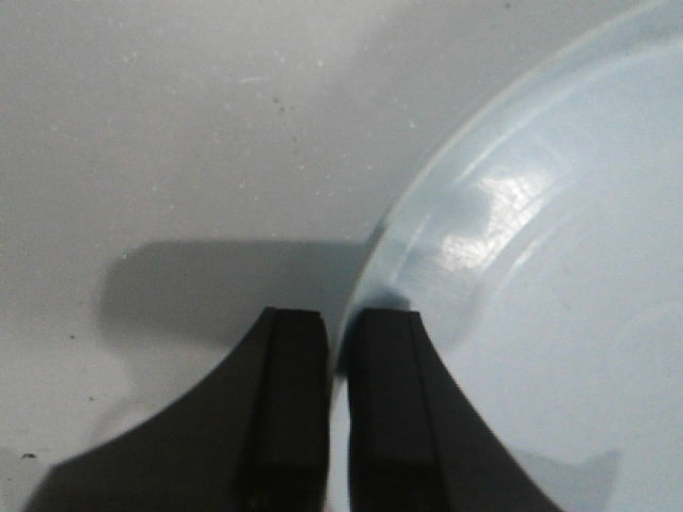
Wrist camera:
Query: Along the viewing direction, how far away is the point at 173,338? Use a full sentence.
Result: The distance from the camera to the point at 173,338 comes out to 0.122 meters.
Query: Along the viewing direction, how far away is the point at 664,480? Use a full sentence.
Result: The distance from the camera to the point at 664,480 comes out to 0.156 meters.
Query: Along the viewing direction, how far away is the point at 213,192? Use a full sentence.
Result: The distance from the camera to the point at 213,192 comes out to 0.110 meters.
Query: Along the viewing direction, how far away is the point at 647,261? Use a full sentence.
Result: The distance from the camera to the point at 647,261 comes out to 0.128 meters.
Query: Along the viewing direction, how far away is the point at 451,419? Use a full sentence.
Result: The distance from the camera to the point at 451,419 comes out to 0.081 meters.
Query: Along the viewing direction, how far away is the point at 573,270? Use a full sentence.
Result: The distance from the camera to the point at 573,270 comes out to 0.127 meters.
Query: How far into the scene is the point at 301,277, counting from the camera? Use a full sentence.
Result: Seen from the camera, the point at 301,277 lies at a depth of 0.120 meters.
